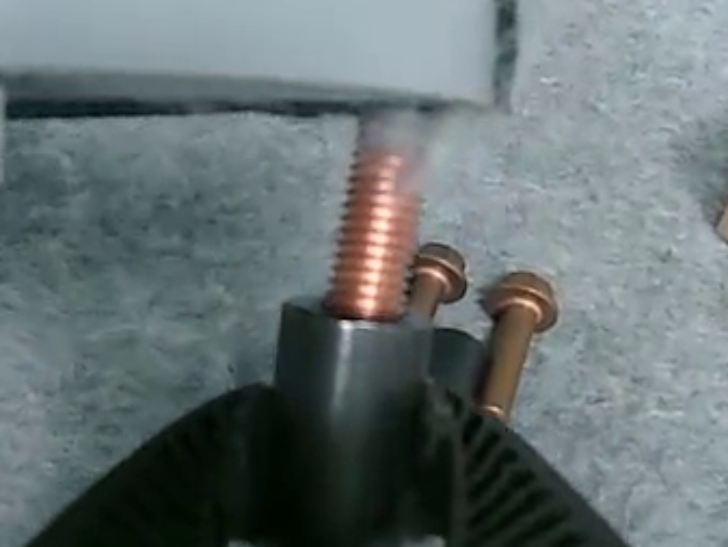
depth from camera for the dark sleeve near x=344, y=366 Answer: 4.4 inches
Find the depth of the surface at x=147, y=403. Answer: 9.7 inches
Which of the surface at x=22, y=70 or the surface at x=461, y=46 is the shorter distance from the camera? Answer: The surface at x=22, y=70
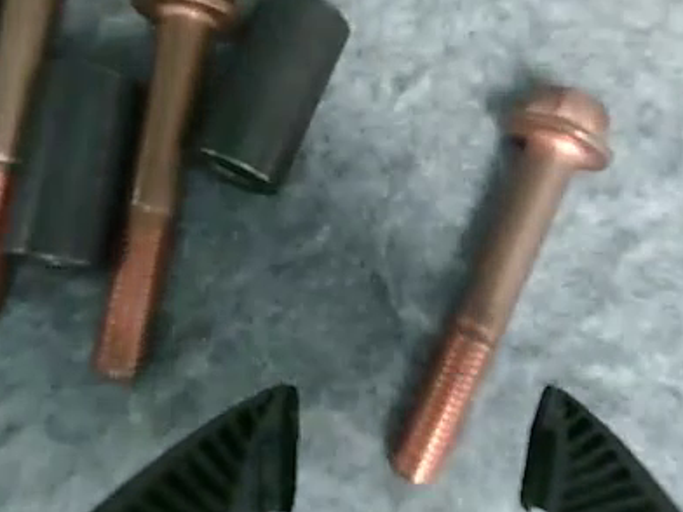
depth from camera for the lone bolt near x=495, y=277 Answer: 5.4 inches
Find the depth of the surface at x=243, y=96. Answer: 5.2 inches
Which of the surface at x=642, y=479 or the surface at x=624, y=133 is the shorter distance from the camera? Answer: The surface at x=642, y=479
